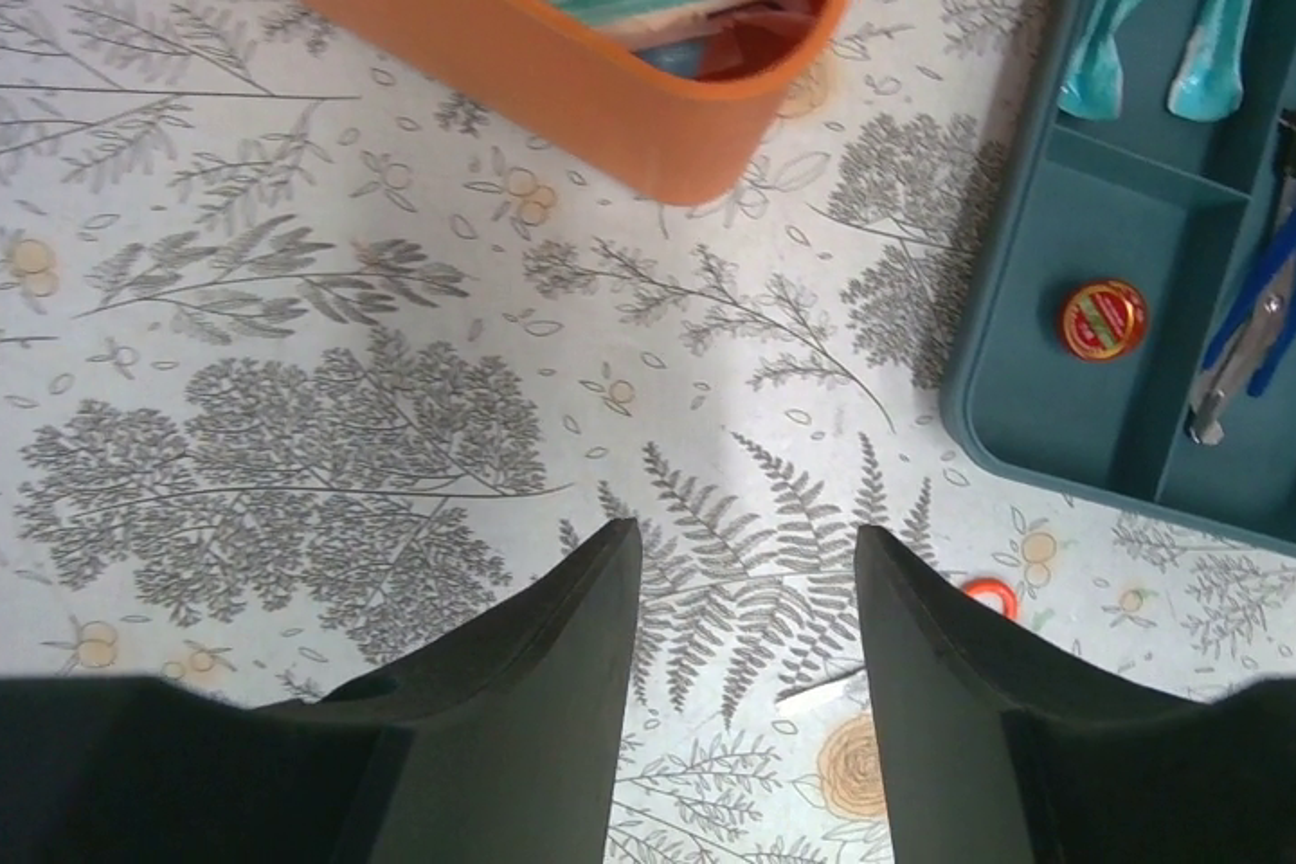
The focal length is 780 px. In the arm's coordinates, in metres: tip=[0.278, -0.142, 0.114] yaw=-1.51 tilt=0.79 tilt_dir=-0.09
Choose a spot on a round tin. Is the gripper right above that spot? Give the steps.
Round tin: pixel (1104, 314)
Going straight down, the gripper lands at: (706, 467)
Error right in the picture: about 0.129 m
Error up in the picture: about 0.050 m
Picture right, in the arm's axes = (cos(yaw), sin(yaw)) = (cos(-1.51), sin(-1.51)) = (0.061, -0.998)
Picture up, in the arm's axes = (-sin(yaw), cos(yaw)) = (0.998, 0.061)
Move = error right * picture right + error up * picture up = 0.129 * (0.061, -0.998) + 0.050 * (0.998, 0.061) = (0.058, -0.126) m
Target = tip + move = (0.278, -0.142) + (0.058, -0.126) = (0.336, -0.268) m
Distance to move = sqrt(0.058^2 + (-0.126)^2) = 0.139 m
Lined up (within 0.02 m)? 0.139 >= 0.02, so no
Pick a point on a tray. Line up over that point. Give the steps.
Tray: pixel (1136, 193)
Going straight down, the gripper lands at: (706, 467)
Error right in the picture: about 0.149 m
Error up in the picture: about 0.093 m
Picture right, in the arm's axes = (cos(yaw), sin(yaw)) = (cos(-1.51), sin(-1.51)) = (0.061, -0.998)
Picture up, in the arm's axes = (-sin(yaw), cos(yaw)) = (0.998, 0.061)
Move = error right * picture right + error up * picture up = 0.149 * (0.061, -0.998) + 0.093 * (0.998, 0.061) = (0.102, -0.143) m
Target = tip + move = (0.278, -0.142) + (0.102, -0.143) = (0.380, -0.285) m
Distance to move = sqrt(0.102^2 + (-0.143)^2) = 0.176 m
Lined up to begin with (within 0.02 m)? 0.176 >= 0.02, so no
